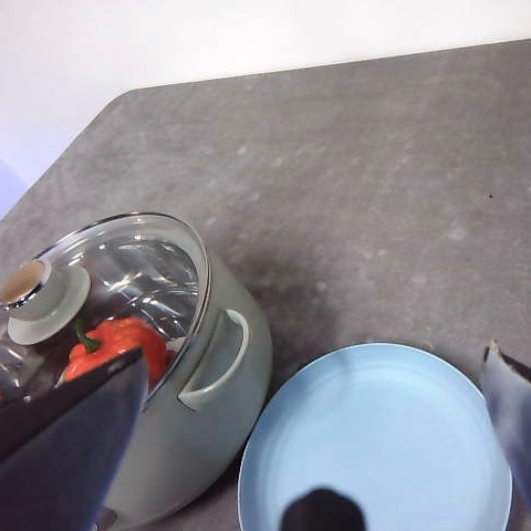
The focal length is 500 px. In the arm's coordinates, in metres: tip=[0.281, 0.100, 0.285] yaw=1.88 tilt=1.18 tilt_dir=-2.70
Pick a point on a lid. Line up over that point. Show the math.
Lid: pixel (85, 300)
Where the gripper would land: below the picture
Gap right in the picture ≈ -0.200 m
Gap up in the picture ≈ 0.155 m
Picture right, in the arm's axes = (cos(yaw), sin(yaw)) = (cos(1.88), sin(1.88)) = (-0.304, 0.953)
Picture up, in the arm's axes = (-sin(yaw), cos(yaw)) = (-0.953, -0.304)
Move = gap right × picture right + gap up × picture up = -0.200 × (-0.304, 0.953) + 0.155 × (-0.953, -0.304) = (-0.087, -0.238) m
Goal = tip + move = (0.281, 0.100) + (-0.087, -0.238) = (0.194, -0.138) m
Distance to move = √((-0.087)² + (-0.238)²) = 0.253 m
Already lined up (within 0.02 m)? 0.253 ≥ 0.02, so no
